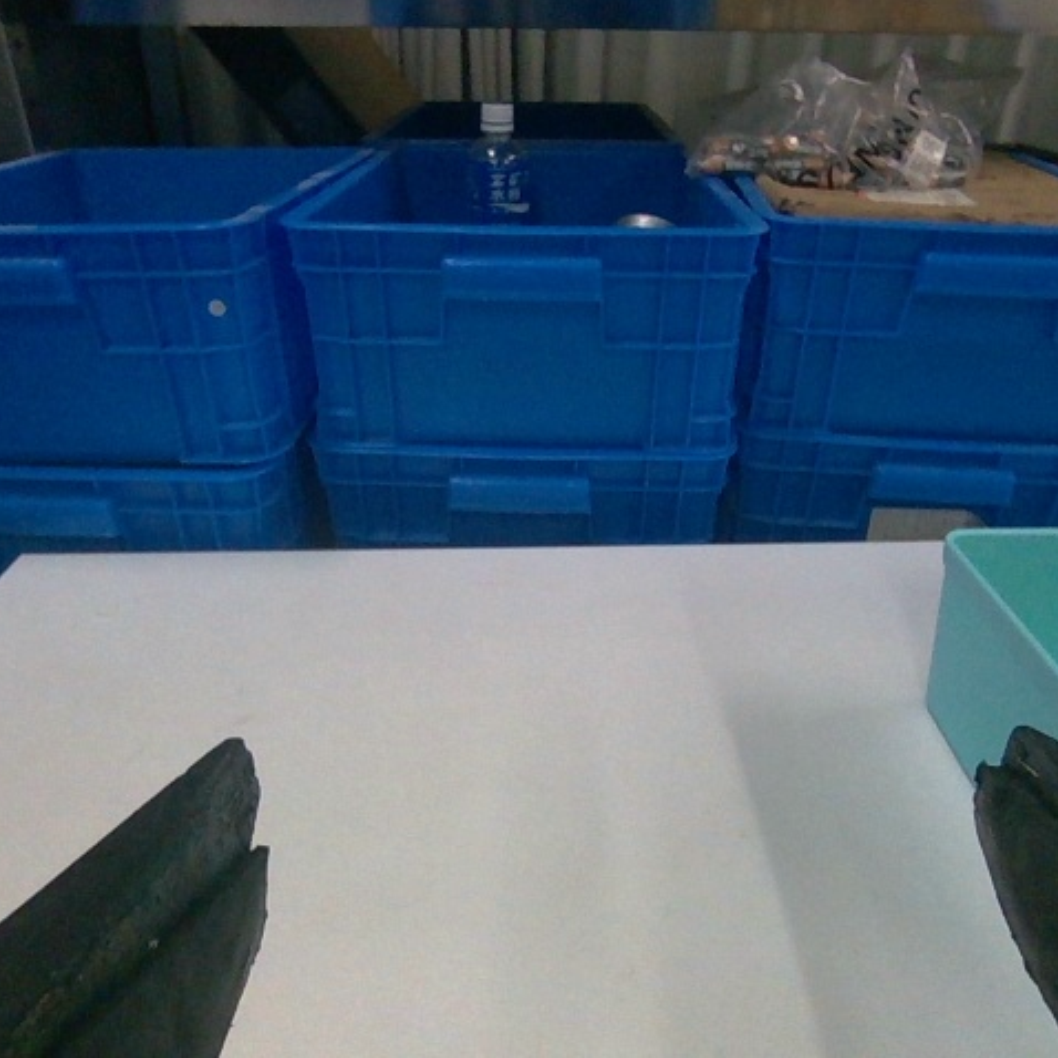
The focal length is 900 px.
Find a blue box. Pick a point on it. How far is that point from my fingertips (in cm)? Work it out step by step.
Where the fingertips would meet: at (630, 752), depth ≈ 10.0 cm
Blue box: at (567, 328), depth ≈ 59.9 cm
Ahead = object depth − fingertip depth = 59.9 − 10.0 = 49.9 cm
Right of the fingertips ≈ 0.1 cm
Down from the fingertips ≈ -17.1 cm
Total distance = √(ahead² + right² + down²) = √(49.9² + 0.1² + (-17.1)²) = 52.7 cm
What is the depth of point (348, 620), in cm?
55.2
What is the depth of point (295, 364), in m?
0.627
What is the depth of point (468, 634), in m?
0.542
